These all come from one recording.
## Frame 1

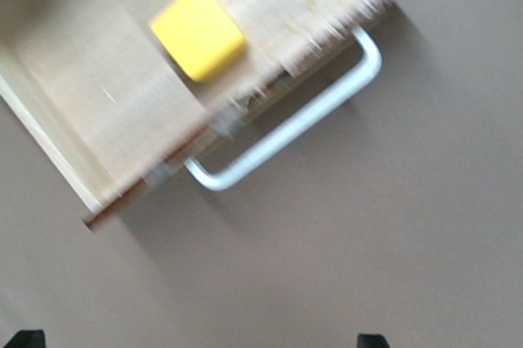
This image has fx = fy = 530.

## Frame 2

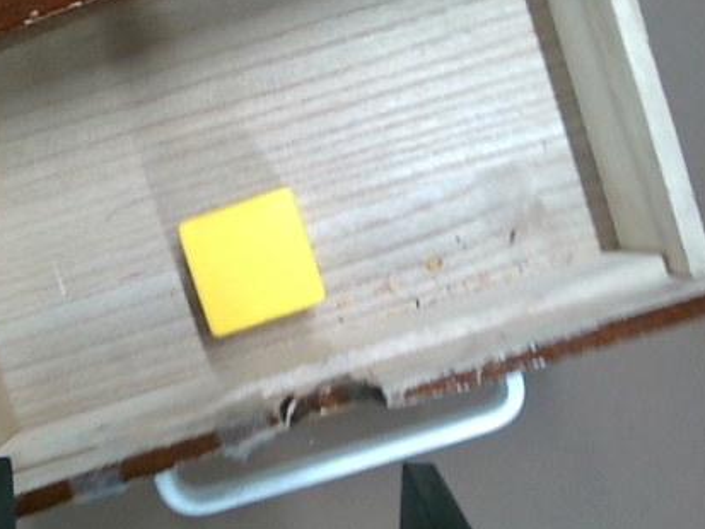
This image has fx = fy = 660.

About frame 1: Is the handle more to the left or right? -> Right.
